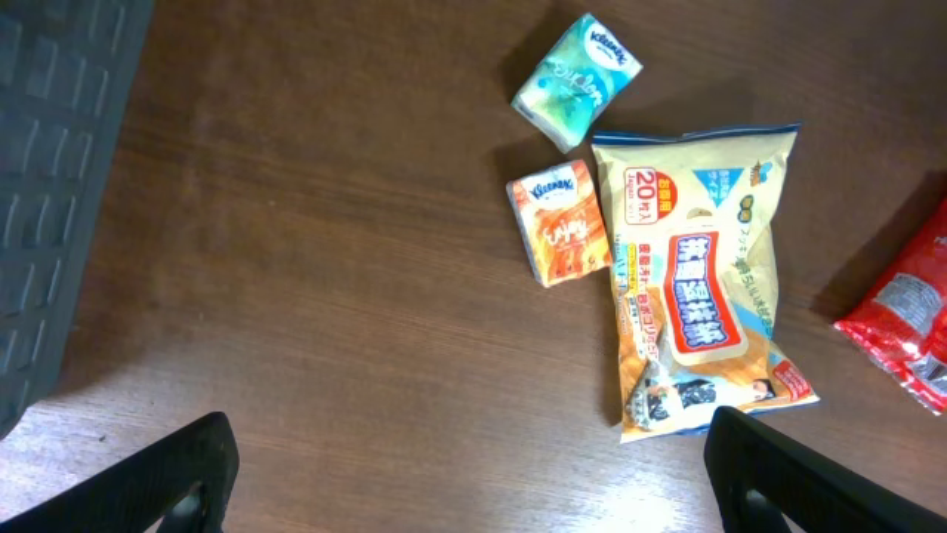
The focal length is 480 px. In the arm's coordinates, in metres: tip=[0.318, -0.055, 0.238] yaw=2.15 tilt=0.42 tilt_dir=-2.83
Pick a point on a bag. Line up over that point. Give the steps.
Bag: pixel (895, 324)
Going straight down, the gripper lands at: (435, 295)
Gap right in the picture ≈ 0.337 m
Gap up in the picture ≈ -0.021 m
Picture right, in the arm's axes = (cos(yaw), sin(yaw)) = (cos(2.15), sin(2.15)) = (-0.547, 0.837)
Picture up, in the arm's axes = (-sin(yaw), cos(yaw)) = (-0.837, -0.547)
Move = gap right × picture right + gap up × picture up = 0.337 × (-0.547, 0.837) + (-0.021) × (-0.837, -0.547) = (-0.167, 0.294) m
New position = tip + move = (0.318, -0.055) + (-0.167, 0.294) = (0.151, 0.239) m
Length of the move = √((-0.167)² + 0.294²) = 0.338 m
Lined up already (within 0.02 m)? 0.338 ≥ 0.02, so no
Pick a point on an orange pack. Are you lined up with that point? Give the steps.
Orange pack: pixel (554, 200)
Going straight down, the gripper lands at: (435, 295)
Gap right in the picture ≈ 0.076 m
Gap up in the picture ≈ 0.065 m
Picture right, in the arm's axes = (cos(yaw), sin(yaw)) = (cos(2.15), sin(2.15)) = (-0.547, 0.837)
Picture up, in the arm's axes = (-sin(yaw), cos(yaw)) = (-0.837, -0.547)
Move = gap right × picture right + gap up × picture up = 0.076 × (-0.547, 0.837) + 0.065 × (-0.837, -0.547) = (-0.096, 0.028) m
New position = tip + move = (0.318, -0.055) + (-0.096, 0.028) = (0.222, -0.027) m
Length of the move = √((-0.096)² + 0.028²) = 0.100 m
Lined up (within 0.02 m)? 0.100 ≥ 0.02, so no
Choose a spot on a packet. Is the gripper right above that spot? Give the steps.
Packet: pixel (691, 187)
Going straight down, the gripper lands at: (435, 295)
Gap right in the picture ≈ 0.170 m
Gap up in the picture ≈ 0.075 m
Picture right, in the arm's axes = (cos(yaw), sin(yaw)) = (cos(2.15), sin(2.15)) = (-0.547, 0.837)
Picture up, in the arm's axes = (-sin(yaw), cos(yaw)) = (-0.837, -0.547)
Move = gap right × picture right + gap up × picture up = 0.170 × (-0.547, 0.837) + 0.075 × (-0.837, -0.547) = (-0.156, 0.101) m
New position = tip + move = (0.318, -0.055) + (-0.156, 0.101) = (0.162, 0.046) m
Length of the move = √((-0.156)² + 0.101²) = 0.186 m
Lined up (within 0.02 m)? 0.186 ≥ 0.02, so no
